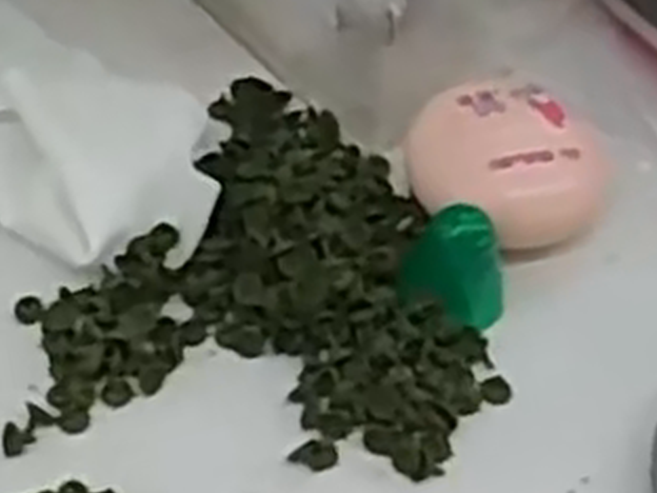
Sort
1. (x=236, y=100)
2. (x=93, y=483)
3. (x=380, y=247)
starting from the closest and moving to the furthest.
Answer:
(x=93, y=483) → (x=380, y=247) → (x=236, y=100)

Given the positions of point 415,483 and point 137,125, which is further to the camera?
point 137,125

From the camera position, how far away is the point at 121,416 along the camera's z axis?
30.5 cm

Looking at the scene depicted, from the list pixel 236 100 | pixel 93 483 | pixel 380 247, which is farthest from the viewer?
pixel 236 100

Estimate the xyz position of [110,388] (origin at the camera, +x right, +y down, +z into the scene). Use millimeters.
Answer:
(-49, 32, 306)

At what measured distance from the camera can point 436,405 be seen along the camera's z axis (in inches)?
11.99

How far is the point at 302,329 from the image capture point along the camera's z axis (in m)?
0.31

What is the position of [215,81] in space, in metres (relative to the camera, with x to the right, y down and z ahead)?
(-0.030, -0.044, 0.362)

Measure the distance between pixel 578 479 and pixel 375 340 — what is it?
0.05 metres

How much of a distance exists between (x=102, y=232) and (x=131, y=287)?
14 millimetres

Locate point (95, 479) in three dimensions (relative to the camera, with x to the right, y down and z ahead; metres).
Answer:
(-0.050, 0.050, 0.294)

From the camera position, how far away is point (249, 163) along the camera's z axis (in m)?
0.34

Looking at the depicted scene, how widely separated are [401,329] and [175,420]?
54 mm

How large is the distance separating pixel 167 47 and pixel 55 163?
2.29 inches

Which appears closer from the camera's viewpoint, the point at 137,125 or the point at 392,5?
the point at 392,5

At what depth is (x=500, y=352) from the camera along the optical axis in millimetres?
321

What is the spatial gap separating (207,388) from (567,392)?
0.08m

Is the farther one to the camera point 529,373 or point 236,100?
point 236,100

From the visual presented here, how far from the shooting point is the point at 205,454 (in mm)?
299

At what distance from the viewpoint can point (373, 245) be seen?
1.063 ft

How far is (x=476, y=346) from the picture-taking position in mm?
315

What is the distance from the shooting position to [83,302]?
0.32 metres
